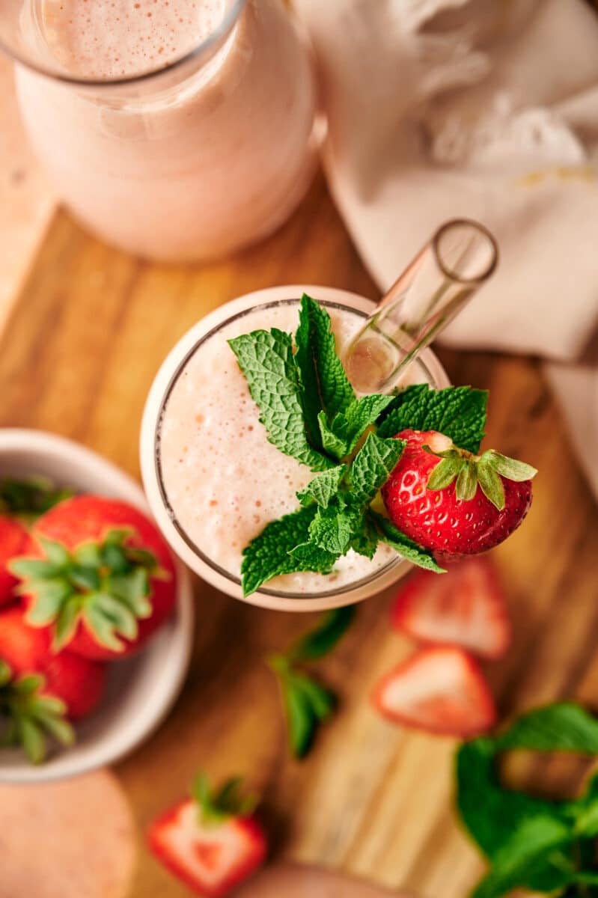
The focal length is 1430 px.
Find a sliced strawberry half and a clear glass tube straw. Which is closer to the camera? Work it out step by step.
Sliced strawberry half: pixel (437, 693), depth ~ 42.4 cm
Clear glass tube straw: pixel (421, 304), depth ~ 31.1 cm
Comparison: 31.1 < 42.4
Closer: clear glass tube straw
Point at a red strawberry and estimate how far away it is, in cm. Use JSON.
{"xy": [97, 576], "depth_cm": 37.0}
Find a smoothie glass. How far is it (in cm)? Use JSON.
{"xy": [159, 444], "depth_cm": 32.7}
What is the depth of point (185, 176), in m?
0.34
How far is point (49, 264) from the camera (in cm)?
41.6
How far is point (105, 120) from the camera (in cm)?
32.2
